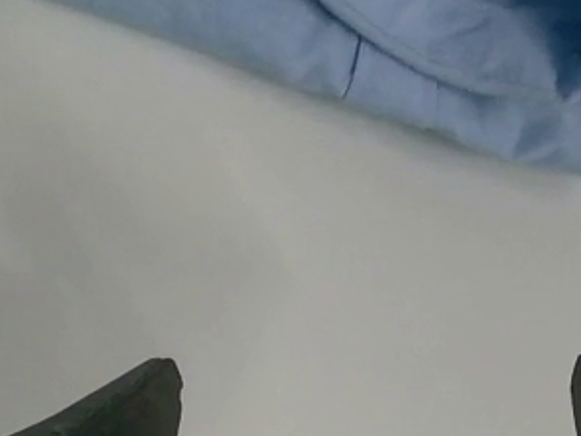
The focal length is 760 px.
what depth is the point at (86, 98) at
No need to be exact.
Roughly 21 cm.
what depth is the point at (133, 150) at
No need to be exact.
Roughly 21 cm.
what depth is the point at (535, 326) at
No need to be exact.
Roughly 30 cm.
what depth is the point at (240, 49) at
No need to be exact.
Roughly 21 cm.
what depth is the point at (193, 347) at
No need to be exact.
Roughly 22 cm.
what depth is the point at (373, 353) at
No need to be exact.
Roughly 25 cm.
